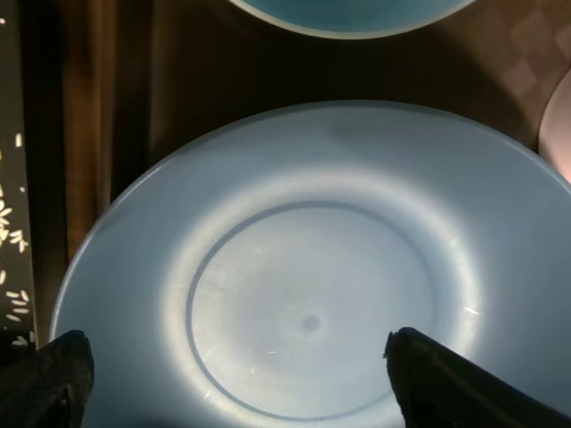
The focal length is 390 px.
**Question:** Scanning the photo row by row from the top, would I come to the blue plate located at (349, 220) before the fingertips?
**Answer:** yes

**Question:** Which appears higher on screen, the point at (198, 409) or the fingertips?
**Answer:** the fingertips

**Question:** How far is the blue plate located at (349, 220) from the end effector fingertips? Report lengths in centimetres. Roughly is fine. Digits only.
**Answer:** 9

